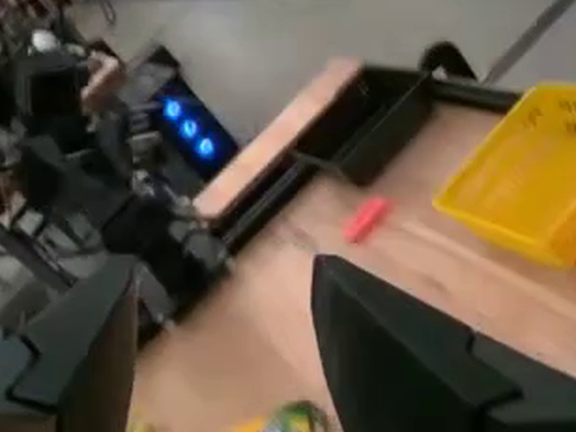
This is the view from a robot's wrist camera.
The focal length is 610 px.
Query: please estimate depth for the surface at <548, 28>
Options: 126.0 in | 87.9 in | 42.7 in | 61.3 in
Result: 87.9 in
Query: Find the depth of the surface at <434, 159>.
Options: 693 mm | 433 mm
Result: 693 mm
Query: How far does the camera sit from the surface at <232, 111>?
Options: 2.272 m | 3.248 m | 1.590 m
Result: 3.248 m
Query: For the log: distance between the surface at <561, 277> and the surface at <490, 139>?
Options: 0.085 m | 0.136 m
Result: 0.136 m
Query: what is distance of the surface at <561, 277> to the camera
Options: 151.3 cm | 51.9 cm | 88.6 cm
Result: 51.9 cm
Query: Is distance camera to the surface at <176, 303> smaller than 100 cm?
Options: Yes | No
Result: Yes
